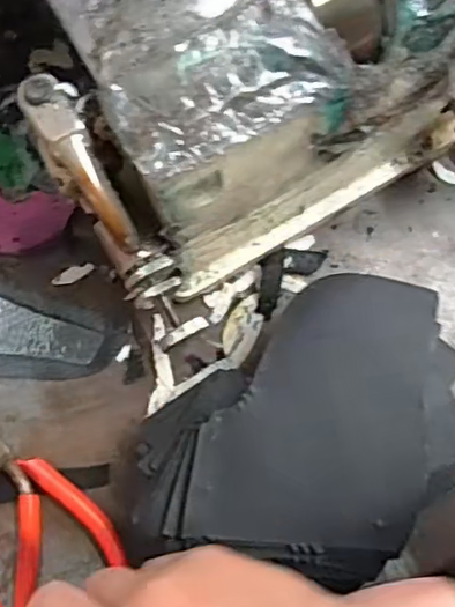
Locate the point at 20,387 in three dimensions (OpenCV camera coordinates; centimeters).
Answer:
(-9.9, 4.0, 33.1)

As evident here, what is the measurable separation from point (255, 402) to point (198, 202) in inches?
3.44

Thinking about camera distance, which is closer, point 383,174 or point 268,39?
point 268,39

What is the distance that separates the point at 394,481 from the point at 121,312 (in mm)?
150

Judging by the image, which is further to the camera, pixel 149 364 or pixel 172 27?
pixel 149 364

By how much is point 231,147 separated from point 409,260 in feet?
0.494

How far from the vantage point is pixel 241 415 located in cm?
28.0

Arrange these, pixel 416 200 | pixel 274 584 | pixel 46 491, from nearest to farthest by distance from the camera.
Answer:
pixel 274 584 < pixel 46 491 < pixel 416 200

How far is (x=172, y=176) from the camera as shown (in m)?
0.229

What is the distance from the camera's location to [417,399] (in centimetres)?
28.5

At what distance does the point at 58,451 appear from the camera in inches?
12.83

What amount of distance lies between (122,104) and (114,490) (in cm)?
19.0

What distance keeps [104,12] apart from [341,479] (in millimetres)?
197

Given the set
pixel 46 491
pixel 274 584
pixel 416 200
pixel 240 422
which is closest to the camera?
pixel 274 584

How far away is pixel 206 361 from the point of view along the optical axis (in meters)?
0.337

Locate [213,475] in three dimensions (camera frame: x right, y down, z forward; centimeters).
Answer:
(-0.5, 6.7, 27.4)

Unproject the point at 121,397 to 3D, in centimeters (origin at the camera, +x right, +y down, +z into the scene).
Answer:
(-5.1, 4.4, 33.3)

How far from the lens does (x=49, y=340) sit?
332 millimetres

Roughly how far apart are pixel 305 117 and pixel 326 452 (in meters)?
0.135

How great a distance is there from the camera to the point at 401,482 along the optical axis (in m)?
0.280

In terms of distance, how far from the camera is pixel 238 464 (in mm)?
277

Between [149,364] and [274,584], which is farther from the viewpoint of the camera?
[149,364]

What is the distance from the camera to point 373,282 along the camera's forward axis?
0.294 meters
